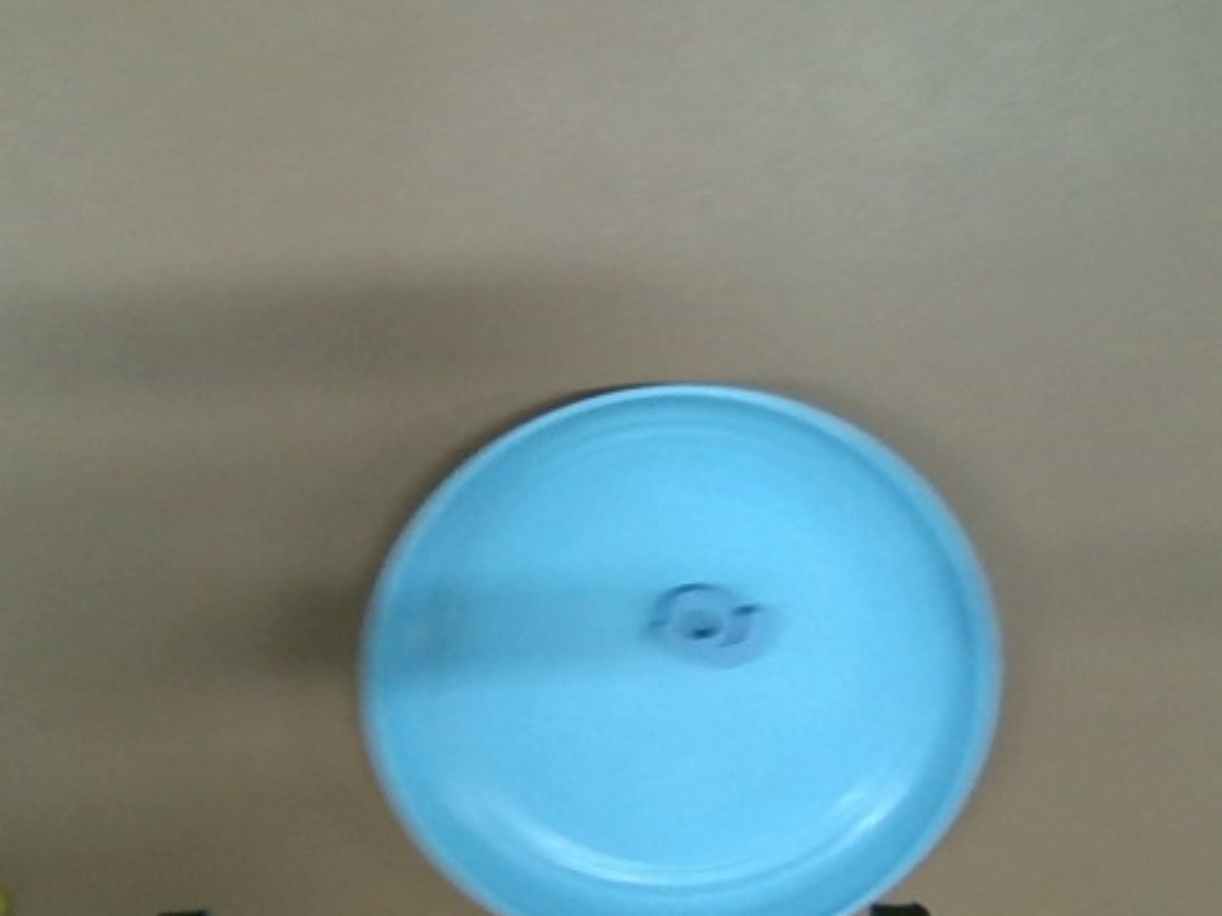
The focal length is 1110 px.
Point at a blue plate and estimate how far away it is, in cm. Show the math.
Location: (685, 636)
Edge pixels: (362, 674), (997, 674)
Apparent size = 997 - 362 = 635 px
Actual size ≈ 19.9 cm
Depth = focal length * actual size / apparent size = 1110 * 19.9 / 635 = 34.8 cm
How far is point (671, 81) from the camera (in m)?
0.32
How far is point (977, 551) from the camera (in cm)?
36.1
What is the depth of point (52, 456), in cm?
35.4
